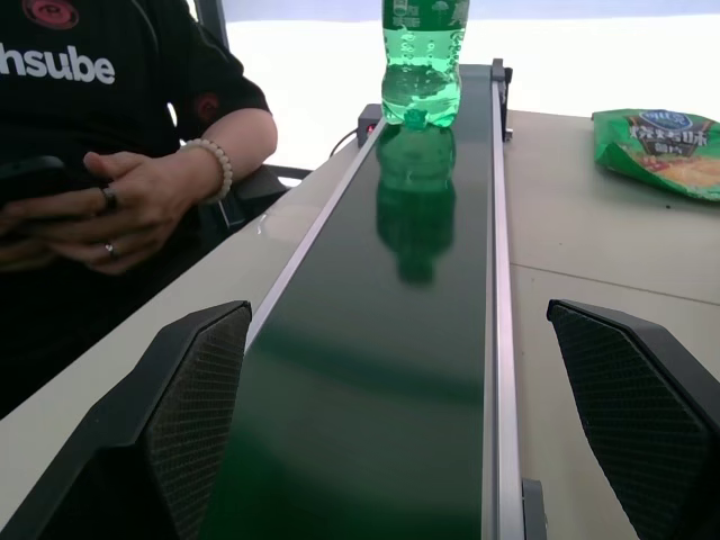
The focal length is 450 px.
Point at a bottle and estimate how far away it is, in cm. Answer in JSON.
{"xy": [423, 28], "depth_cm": 31.3}
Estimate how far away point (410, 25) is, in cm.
31.4
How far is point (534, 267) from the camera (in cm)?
31.6
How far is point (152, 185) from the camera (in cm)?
41.3
